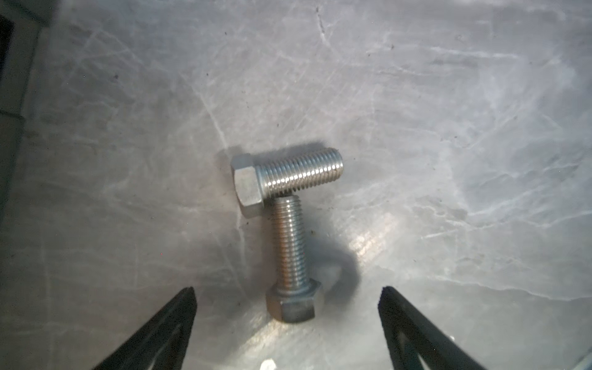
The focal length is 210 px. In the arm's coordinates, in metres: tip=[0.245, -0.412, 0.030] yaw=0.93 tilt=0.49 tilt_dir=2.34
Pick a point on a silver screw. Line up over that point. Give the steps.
Silver screw: pixel (294, 298)
Spot straight below the gripper: (287, 301)
Offset right in the image: about 0.003 m
Offset up in the image: about 0.005 m
Image right, in the arm's axes = (cos(yaw), sin(yaw)) = (cos(0.93), sin(0.93)) = (0.598, 0.802)
Image up, in the arm's axes = (-sin(yaw), cos(yaw)) = (-0.802, 0.598)
Move = offset right * image right + offset up * image up = 0.003 * (0.598, 0.802) + 0.005 * (-0.802, 0.598) = (-0.002, 0.005) m
New position = tip + move = (0.245, -0.412) + (-0.002, 0.005) = (0.243, -0.407) m
Distance to move = sqrt((-0.002)^2 + 0.005^2) = 0.005 m
Lined up before the move (within 0.02 m)? 0.005 < 0.02, so yes
